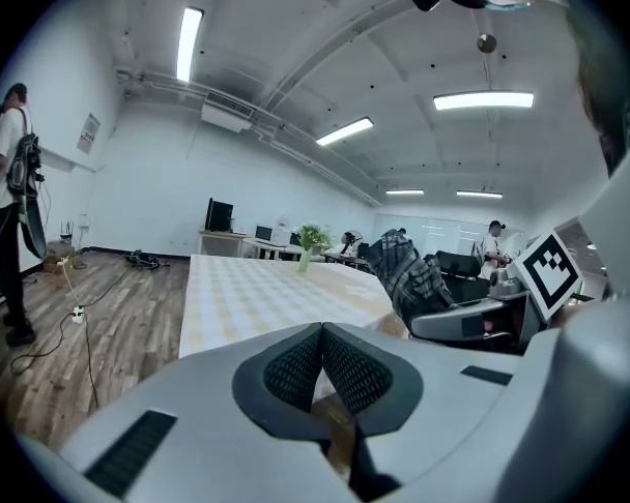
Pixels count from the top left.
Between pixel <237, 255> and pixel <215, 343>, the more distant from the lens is pixel <237, 255>.
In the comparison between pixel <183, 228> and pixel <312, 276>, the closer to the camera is pixel <312, 276>.
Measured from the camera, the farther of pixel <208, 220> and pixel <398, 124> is pixel <398, 124>.
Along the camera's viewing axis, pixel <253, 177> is 3.6 meters out.
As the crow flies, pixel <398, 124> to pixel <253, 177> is 3.9 meters.
